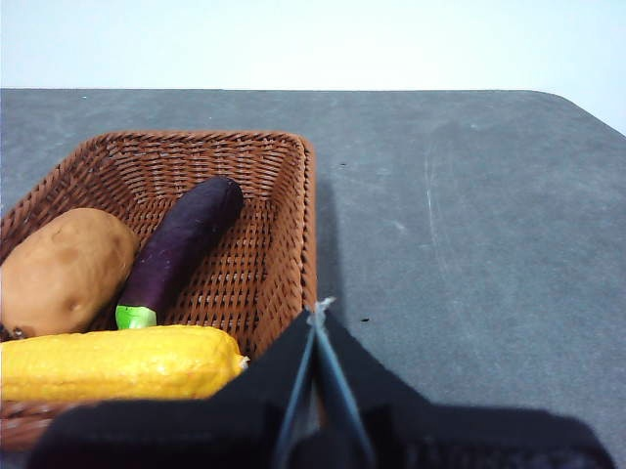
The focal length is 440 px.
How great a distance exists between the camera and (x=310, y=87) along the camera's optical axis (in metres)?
0.716

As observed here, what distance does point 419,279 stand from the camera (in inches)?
12.84

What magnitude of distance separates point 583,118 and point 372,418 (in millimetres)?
689

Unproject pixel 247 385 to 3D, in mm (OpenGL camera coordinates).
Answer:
(-14, -29, -85)

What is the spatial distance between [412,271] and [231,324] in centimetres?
14.1

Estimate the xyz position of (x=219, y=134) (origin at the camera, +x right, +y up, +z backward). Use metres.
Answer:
(-0.089, 0.087, -0.388)

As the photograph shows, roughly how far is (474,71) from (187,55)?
0.450 meters

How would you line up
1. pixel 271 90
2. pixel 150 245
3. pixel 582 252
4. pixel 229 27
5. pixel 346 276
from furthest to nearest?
1. pixel 271 90
2. pixel 229 27
3. pixel 582 252
4. pixel 346 276
5. pixel 150 245

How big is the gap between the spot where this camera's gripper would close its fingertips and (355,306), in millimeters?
172

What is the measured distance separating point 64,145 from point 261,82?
314 mm

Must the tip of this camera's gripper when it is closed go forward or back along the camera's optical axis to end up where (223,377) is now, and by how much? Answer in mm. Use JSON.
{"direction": "forward", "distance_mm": 68}

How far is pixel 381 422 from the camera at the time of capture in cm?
6.1

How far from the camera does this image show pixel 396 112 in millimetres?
635

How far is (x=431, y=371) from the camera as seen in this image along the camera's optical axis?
0.258 meters

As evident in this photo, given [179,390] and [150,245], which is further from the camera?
[150,245]

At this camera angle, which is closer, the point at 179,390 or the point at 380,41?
the point at 179,390

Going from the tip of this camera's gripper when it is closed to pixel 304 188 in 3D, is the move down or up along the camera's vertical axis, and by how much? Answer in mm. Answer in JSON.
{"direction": "up", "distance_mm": 57}

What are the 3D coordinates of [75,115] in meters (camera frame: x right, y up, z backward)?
(-0.332, 0.159, -0.600)

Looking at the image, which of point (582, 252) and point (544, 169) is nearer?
point (582, 252)

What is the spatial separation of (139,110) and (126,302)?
0.450 metres

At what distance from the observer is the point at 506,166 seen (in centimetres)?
48.8

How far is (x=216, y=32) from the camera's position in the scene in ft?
2.171

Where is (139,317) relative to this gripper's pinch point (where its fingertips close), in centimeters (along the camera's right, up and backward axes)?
(-10.0, -2.1, -11.2)

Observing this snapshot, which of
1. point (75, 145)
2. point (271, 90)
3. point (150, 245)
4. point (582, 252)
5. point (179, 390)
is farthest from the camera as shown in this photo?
point (271, 90)

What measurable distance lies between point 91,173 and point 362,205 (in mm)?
233

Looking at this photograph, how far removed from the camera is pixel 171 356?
0.201m

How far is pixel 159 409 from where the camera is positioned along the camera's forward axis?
5.6cm
